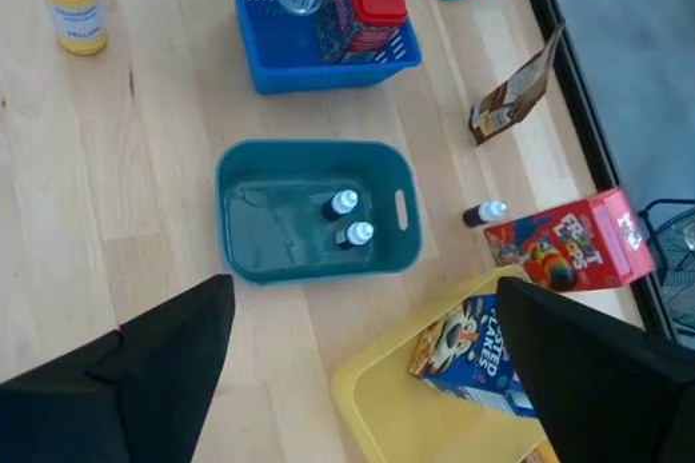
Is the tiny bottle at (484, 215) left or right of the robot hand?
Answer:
right
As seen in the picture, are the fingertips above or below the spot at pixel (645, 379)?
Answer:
above
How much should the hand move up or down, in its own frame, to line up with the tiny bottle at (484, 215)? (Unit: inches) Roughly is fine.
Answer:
3 down
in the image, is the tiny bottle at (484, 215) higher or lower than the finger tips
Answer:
higher
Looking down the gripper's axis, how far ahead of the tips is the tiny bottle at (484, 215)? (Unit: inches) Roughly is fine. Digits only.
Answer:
11
